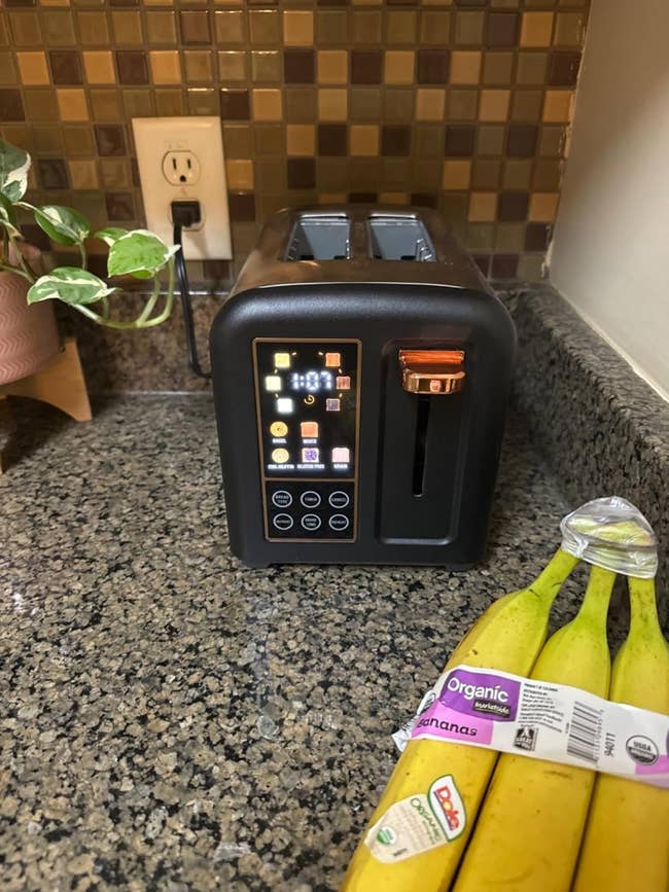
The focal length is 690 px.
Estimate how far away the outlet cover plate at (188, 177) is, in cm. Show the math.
Edge pixels: (175, 116), (189, 261)
Actual size ≈ 16.2 cm
Apparent size = √((189 − 175)² + (261 − 116)²) = 146 px
Depth = focal length × actual size / apparent size = 690 × 16.2 / 146 = 76.6 cm
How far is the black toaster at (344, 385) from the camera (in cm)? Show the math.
Edge pixels: (367, 207), (367, 566)
Actual size ≈ 26.8 cm
Apparent size = 566 − 207 = 359 px
Depth = focal length × actual size / apparent size = 690 × 26.8 / 359 = 51.5 cm
